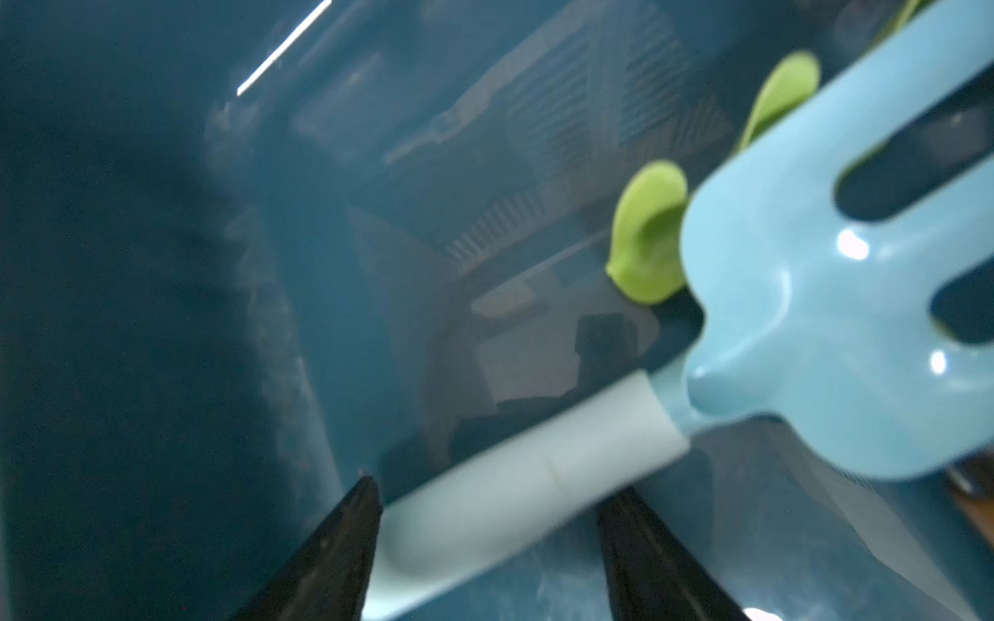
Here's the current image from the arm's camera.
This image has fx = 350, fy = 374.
| forward distance from the fingertips along the approach axis to the storage box located at 161,322 | 40 millimeters. |
| lateral and vertical fingertip move to the hand rake located at 795,333 | 60 millimeters to the right, then 53 millimeters up. |
| side offset from the fingertips to the storage box located at 161,322 | 113 millimeters to the left. |
| Gripper-view vertical move to the storage box located at 161,322 | Up. |
